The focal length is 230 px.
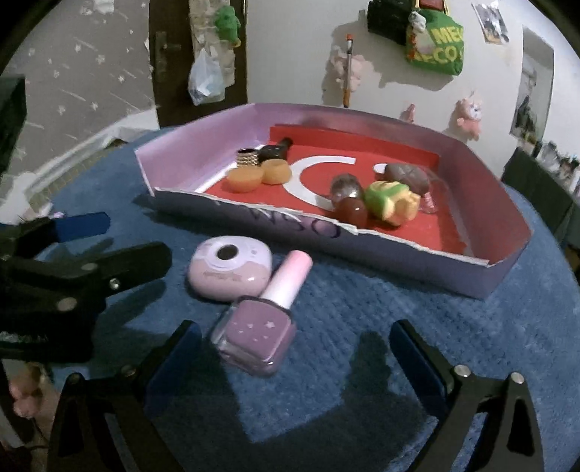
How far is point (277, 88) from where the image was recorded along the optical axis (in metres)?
1.304

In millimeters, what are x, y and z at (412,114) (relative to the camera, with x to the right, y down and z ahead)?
(694, -718, 1063)

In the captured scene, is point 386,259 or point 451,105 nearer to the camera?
point 386,259

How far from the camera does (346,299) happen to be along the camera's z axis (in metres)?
0.135

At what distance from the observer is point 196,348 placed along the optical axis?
9.5 centimetres

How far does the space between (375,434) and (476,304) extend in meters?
0.119

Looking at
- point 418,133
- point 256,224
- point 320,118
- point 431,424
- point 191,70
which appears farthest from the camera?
point 191,70

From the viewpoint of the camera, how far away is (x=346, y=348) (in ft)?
0.364

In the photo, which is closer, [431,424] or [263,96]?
[431,424]

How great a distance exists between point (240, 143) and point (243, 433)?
346 millimetres

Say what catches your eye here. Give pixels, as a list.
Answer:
- dark door (170, 58)

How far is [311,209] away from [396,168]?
0.400 ft

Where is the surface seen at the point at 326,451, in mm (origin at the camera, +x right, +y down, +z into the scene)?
(16, 97, 69)

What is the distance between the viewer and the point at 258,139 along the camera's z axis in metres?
0.359

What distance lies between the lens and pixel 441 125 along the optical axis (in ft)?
3.452

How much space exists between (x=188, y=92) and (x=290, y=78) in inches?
26.43

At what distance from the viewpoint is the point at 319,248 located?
0.508 ft

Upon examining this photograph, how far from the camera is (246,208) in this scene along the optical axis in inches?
5.68
